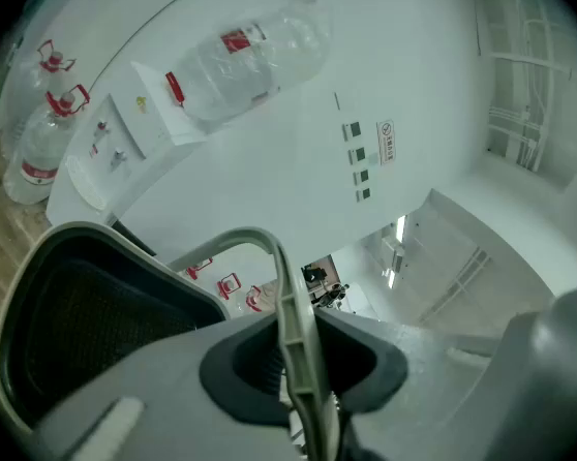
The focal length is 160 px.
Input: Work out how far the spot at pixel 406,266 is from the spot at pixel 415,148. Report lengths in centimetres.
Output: 383.6 cm
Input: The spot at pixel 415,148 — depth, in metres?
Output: 0.692 m
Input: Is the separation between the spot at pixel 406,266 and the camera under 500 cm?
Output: yes
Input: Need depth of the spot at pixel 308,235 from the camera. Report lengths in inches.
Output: 37.4 in
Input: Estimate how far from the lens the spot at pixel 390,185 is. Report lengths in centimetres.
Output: 82.9 cm
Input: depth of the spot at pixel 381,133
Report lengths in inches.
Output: 24.7 in
